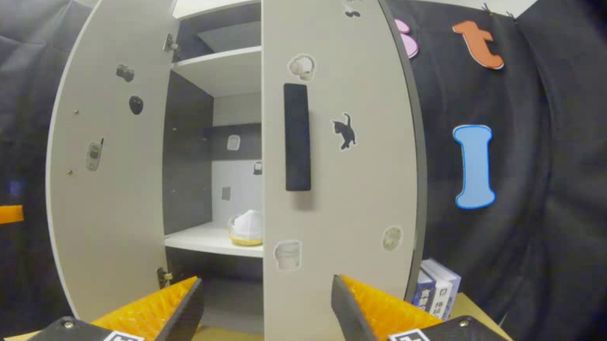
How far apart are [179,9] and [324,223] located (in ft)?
2.251

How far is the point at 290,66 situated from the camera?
0.332 meters

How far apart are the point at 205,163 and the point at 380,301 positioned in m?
0.685

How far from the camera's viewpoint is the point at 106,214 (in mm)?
301

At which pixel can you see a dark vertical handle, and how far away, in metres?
[297, 136], 0.314 metres

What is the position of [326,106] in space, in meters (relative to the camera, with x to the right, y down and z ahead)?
(0.034, -0.102, 0.344)

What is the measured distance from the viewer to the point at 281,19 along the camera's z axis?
1.093 ft

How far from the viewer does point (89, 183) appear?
0.884 feet

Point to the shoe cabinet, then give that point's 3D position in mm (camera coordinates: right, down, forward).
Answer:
[218, 73], at (-213, -290, 586)

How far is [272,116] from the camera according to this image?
31.9cm

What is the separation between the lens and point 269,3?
32.8cm

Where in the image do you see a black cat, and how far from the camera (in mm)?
[344, 131], 350 mm

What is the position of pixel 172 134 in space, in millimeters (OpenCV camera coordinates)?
(-299, -97, 520)

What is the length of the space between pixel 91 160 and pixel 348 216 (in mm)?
393

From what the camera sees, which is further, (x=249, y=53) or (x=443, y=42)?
(x=443, y=42)

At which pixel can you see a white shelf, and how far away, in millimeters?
(211, 240), 480 millimeters

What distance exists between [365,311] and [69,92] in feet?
1.394

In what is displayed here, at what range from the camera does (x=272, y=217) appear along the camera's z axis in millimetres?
310

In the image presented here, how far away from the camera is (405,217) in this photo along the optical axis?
14.66 inches

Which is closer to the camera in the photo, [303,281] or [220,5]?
[303,281]

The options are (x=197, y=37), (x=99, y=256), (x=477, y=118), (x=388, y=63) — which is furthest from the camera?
(x=477, y=118)
